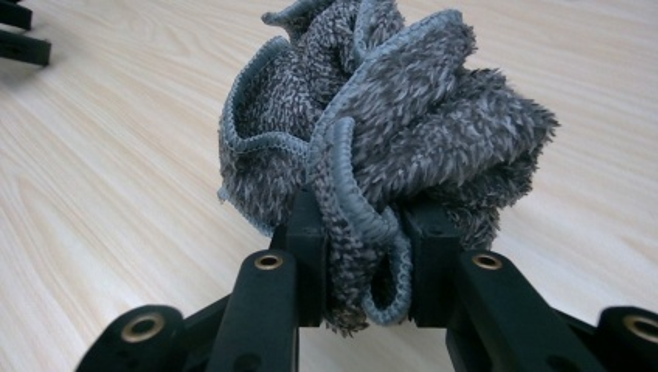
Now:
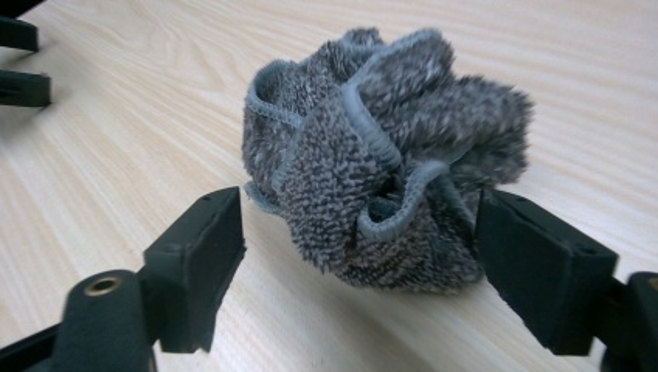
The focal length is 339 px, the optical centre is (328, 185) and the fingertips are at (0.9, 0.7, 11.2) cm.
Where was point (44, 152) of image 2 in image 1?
[49, 95]
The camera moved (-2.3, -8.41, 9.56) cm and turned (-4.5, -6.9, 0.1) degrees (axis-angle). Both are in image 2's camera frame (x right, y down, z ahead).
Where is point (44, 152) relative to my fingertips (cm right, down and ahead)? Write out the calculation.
Match in image 1: (49, 95)
Lens distortion: small
Corrected for the turn = (49, 95) rotated by (4.5, 6.9, -0.1) degrees = (106, 75)
Shift in y = 75 - 152 = -77 px
Pixels from centre = 75 - 185 = -110 px
Depth = (focal length · move down - pixels from centre · move ahead) / shift = (339 · (-8.41) - (-110) · 9.56) / (-77) = (-2850.99 - (-1051.6)) / (-77) = -1799.39 / (-77) = 23.4 cm
Right of the camera ≈ -19.9 cm
Down from the camera ≈ -2.3 cm
Offset = (right, down, depth) - fingertips = (-19.9, -2.3, 23.4) - (0.9, 0.7, 11.2) = (-20.8, -3.0, 12.2) cm
Between the fingers? no
